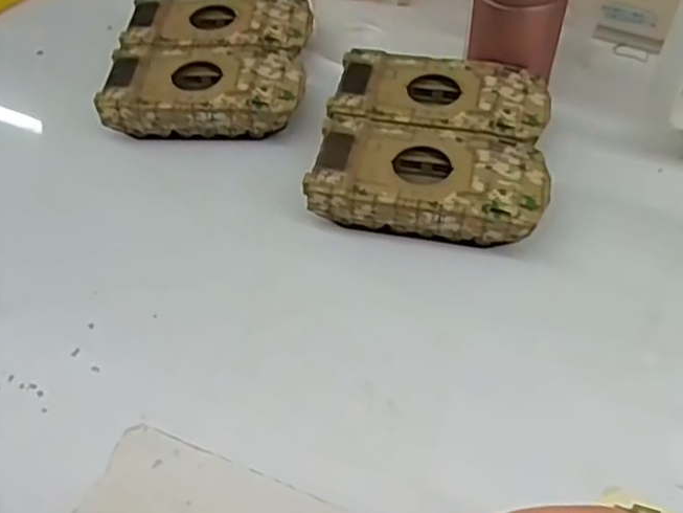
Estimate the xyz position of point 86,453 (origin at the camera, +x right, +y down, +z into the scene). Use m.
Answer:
(-0.090, 0.070, 0.255)

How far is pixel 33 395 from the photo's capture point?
10.70 inches

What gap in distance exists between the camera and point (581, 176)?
342 mm

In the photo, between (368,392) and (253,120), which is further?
(253,120)

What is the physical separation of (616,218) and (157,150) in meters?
0.216

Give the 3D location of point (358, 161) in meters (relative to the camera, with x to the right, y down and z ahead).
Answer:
(0.007, -0.040, 0.312)

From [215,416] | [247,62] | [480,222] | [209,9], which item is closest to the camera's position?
[215,416]

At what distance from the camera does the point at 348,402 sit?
0.270 meters

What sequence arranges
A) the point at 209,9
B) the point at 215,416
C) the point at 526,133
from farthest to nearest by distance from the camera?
the point at 209,9 → the point at 526,133 → the point at 215,416

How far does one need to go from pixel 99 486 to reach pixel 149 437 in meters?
0.023

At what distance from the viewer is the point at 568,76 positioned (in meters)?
0.385

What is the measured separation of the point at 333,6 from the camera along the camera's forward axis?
40.3 cm

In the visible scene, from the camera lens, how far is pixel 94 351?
11.22 inches

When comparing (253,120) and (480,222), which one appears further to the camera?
(253,120)

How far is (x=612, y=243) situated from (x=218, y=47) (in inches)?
8.28

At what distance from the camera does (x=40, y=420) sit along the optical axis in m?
0.264

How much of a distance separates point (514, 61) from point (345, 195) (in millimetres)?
119

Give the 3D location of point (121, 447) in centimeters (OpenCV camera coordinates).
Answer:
(-7.8, 6.8, 25.7)

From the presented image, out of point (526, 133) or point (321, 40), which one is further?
point (321, 40)

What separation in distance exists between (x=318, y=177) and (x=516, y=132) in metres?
0.091

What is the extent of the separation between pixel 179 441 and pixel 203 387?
0.022m

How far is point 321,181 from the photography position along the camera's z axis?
0.305m

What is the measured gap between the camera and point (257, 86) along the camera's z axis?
0.349m
